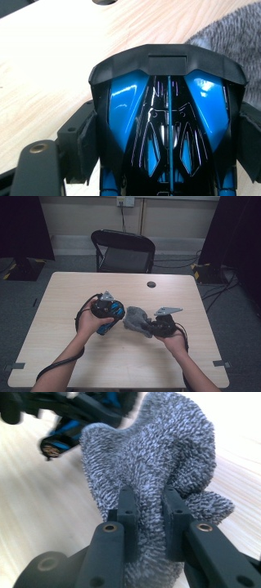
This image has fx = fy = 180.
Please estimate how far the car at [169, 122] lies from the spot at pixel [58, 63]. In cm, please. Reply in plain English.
Roughly 21.5 centimetres.
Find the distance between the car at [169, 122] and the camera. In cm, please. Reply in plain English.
I'd estimate 7.5 centimetres.
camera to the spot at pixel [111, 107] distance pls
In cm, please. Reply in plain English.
Maybe 7.7 centimetres.
